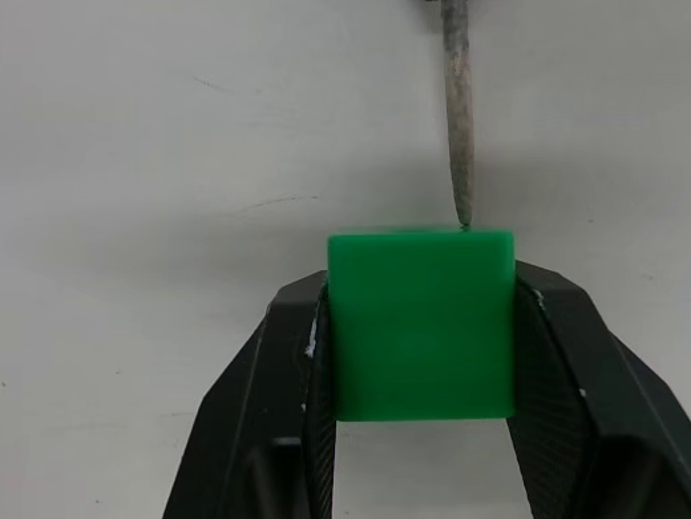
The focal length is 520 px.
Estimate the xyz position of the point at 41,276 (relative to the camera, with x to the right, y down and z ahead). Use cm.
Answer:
(-6.3, 0.3, 10.9)

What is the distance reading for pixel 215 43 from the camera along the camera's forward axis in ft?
0.348

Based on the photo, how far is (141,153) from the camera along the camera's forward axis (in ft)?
0.352

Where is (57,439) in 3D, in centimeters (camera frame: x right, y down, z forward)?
(-5.9, 3.7, 10.9)

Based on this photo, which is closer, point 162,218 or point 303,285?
point 303,285

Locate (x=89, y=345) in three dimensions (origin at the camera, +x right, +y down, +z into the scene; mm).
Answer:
(-52, 18, 108)

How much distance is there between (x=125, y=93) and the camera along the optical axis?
107mm

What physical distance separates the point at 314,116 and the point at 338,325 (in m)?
0.047

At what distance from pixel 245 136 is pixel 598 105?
72 mm

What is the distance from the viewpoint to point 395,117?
0.103m

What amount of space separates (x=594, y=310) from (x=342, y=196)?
0.053 meters

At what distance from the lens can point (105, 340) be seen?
0.108m

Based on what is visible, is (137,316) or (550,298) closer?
(550,298)

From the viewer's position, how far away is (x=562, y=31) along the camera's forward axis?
0.332ft

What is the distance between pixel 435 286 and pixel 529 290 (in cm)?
1.4

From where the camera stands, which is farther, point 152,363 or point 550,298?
point 152,363

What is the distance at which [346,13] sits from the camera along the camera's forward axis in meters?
0.103

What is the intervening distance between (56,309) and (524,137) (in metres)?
0.101

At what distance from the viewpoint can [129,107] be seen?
107 millimetres

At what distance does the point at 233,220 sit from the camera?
0.106 m

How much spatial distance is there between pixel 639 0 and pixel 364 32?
5.7 cm
